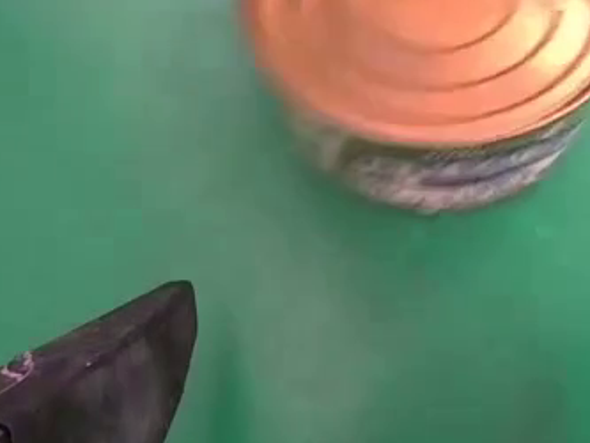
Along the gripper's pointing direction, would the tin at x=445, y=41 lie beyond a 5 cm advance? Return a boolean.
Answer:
false
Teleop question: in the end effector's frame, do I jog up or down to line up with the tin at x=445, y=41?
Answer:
up
